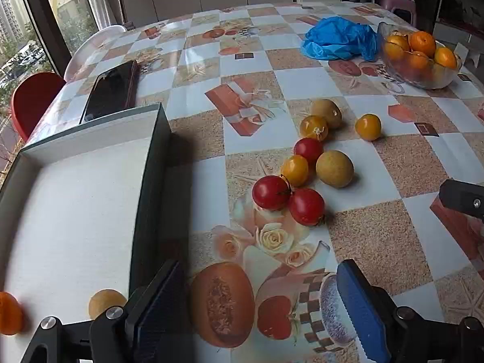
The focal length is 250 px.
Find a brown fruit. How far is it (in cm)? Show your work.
Position in the image: (326, 108)
Edges: (313, 101), (341, 122)
Apparent size = sqrt((341 - 313)**2 + (122 - 101)**2) = 35 px
Physical size ~ 3.0 cm
Distance from the camera = focal length * physical size / apparent size = 250 * 3.0 / 35 = 21.4 cm
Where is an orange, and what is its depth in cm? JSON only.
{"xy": [369, 124], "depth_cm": 19.1}
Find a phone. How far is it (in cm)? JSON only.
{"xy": [112, 94], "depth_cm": 27.6}
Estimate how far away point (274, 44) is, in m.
0.327
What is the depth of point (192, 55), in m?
0.326
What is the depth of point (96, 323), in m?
0.062
